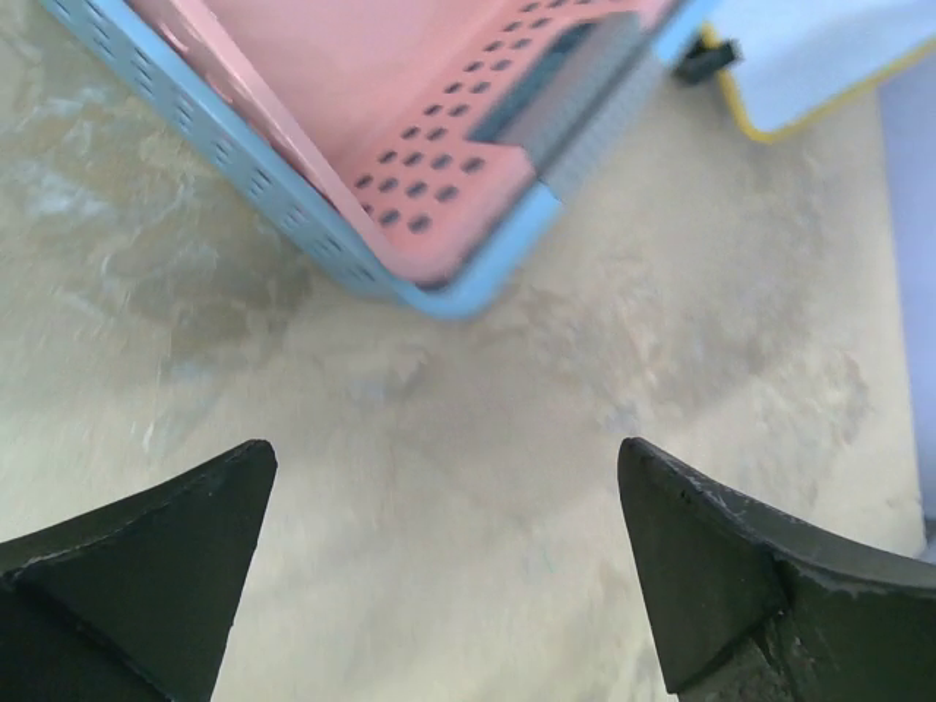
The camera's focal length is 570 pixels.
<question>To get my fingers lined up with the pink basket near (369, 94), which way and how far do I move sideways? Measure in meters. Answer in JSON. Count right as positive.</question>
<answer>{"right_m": -0.037}</answer>
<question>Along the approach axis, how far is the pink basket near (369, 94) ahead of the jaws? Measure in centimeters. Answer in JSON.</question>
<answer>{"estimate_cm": 16.7}</answer>
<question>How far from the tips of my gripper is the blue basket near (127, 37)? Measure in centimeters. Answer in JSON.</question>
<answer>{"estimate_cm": 12.6}</answer>
